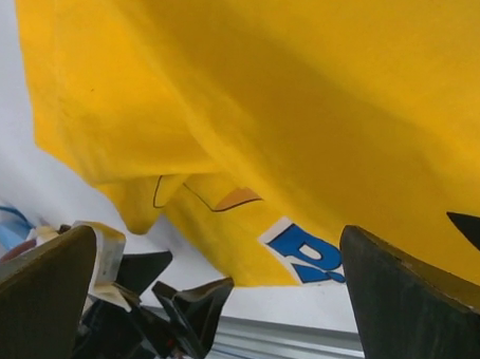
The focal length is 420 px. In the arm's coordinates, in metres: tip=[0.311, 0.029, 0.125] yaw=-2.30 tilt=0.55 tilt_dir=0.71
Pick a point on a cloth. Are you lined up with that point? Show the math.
Cloth: at (325, 73)
Where the gripper would land: (329, 84)
Gap right in the picture ≈ -0.003 m
Gap up in the picture ≈ 0.005 m
Picture right, in the arm's axes = (cos(yaw), sin(yaw)) = (cos(-2.30), sin(-2.30)) = (-0.666, -0.746)
Picture up, in the arm's axes = (-sin(yaw), cos(yaw)) = (0.746, -0.666)
Move = gap right × picture right + gap up × picture up = -0.003 × (-0.666, -0.746) + 0.005 × (0.746, -0.666) = (0.006, -0.001) m
New position = tip + move = (0.311, 0.029) + (0.006, -0.001) = (0.317, 0.028) m
Length of the move = √(0.006² + (-0.001)²) = 0.006 m
Lined up (within 0.02 m)? 0.006 < 0.02, so yes
